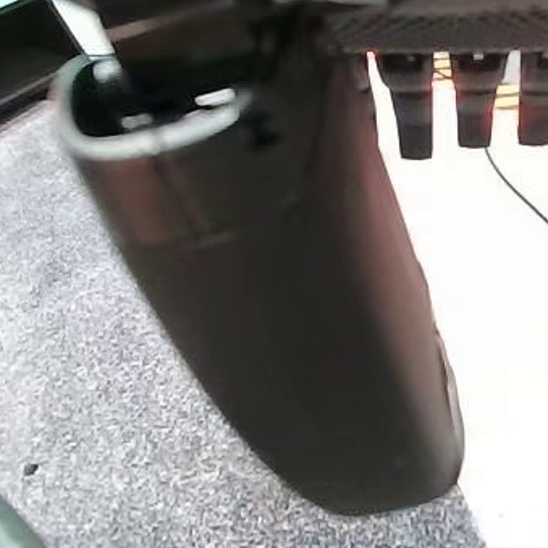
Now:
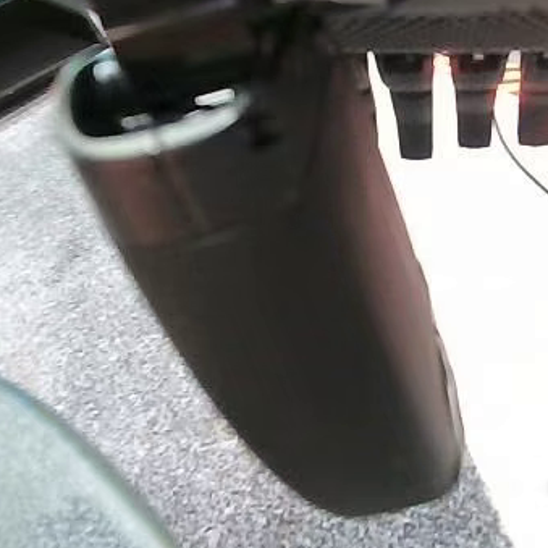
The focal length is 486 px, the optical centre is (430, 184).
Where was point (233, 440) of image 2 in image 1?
[214, 472]
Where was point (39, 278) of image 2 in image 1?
[17, 304]
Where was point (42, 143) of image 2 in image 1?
[23, 161]
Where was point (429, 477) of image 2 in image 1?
on the gripper
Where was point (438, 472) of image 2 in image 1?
on the gripper
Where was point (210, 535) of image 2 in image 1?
out of view
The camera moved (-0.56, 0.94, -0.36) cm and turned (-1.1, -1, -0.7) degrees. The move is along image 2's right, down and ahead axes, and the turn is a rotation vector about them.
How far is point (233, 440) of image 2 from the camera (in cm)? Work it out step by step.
Match in image 1: (214, 472)
Lens distortion: small
Corrected for the turn = (214, 472) rotated by (1.1, 1, 0.7) degrees = (223, 455)
Shift in y = 455 - 440 = 15 px
Pixels from centre = 455 - 184 = 271 px
Depth = (focal length * move down - pixels from centre * move ahead) / shift = (486 * 0.94 - 271 * (-0.36)) / 15 = (456.84 - (-97.56)) / 15 = 554.4 / 15 = 37.0 cm
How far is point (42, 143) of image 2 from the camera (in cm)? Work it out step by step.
Match in image 1: (23, 161)
Lens distortion: small
Corrected for the turn = (23, 161) rotated by (1.1, 1, 0.7) degrees = (37, 147)
Shift in x = 37 - 42 = -5 px, too small to triangulate
Depth: about 80.1 cm
